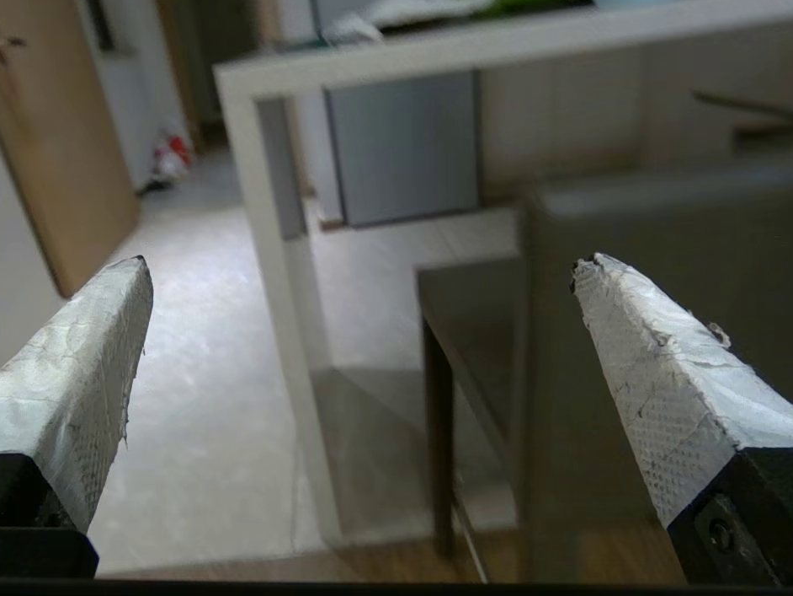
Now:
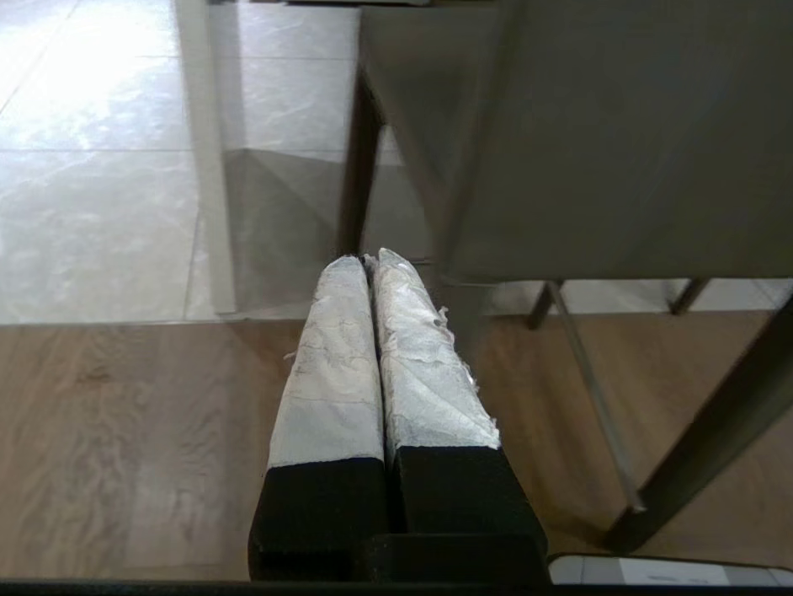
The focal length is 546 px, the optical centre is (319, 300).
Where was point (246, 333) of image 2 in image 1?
[354, 560]
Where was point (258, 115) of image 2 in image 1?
[340, 333]
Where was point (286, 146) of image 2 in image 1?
[368, 360]
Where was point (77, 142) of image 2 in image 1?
[184, 382]
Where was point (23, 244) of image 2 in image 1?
[142, 485]
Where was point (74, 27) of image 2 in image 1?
[177, 279]
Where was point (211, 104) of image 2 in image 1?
[302, 358]
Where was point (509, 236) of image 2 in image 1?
[579, 495]
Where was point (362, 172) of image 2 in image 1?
[442, 394]
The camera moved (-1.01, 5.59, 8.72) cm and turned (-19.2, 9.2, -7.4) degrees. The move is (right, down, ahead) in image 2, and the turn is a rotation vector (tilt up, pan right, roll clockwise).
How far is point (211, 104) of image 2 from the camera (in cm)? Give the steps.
In image 1: (302, 358)
Lens distortion: small
Without the rotation = (302, 358) rotated by (19.2, -9.2, 7.4) degrees = (216, 163)
Parallax in y = 163 - 104 = 59 px
Pixels from centre = 163 - 300 = -137 px
Depth = (focal length * move down - pixels from centre * move ahead) / parallax = (546 * 5.59 - (-137) * 8.72) / 59 = (3052.14 - (-1194.64)) / 59 = 4246.78 / 59 = 72.0 cm
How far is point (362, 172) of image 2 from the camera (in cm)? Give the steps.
In image 1: (442, 394)
Lens distortion: small
Without the rotation = (442, 394) rotated by (19.2, -9.2, 7.4) degrees = (351, 219)
Parallax in y = 219 - 172 = 47 px
Pixels from centre = 219 - 300 = -81 px
Depth = (focal length * move down - pixels from centre * move ahead) / parallax = (546 * 5.59 - (-81) * 8.72) / 47 = (3052.14 - (-706.32)) / 47 = 3758.46 / 47 = 80.0 cm
